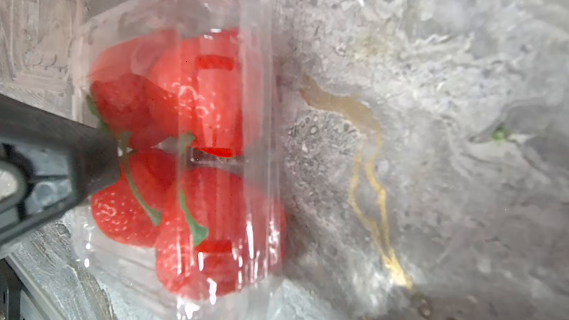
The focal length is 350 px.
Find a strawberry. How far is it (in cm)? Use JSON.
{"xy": [218, 240], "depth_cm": 10.3}
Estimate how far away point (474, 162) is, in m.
0.087
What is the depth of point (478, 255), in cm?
8.7
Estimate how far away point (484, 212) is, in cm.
8.6
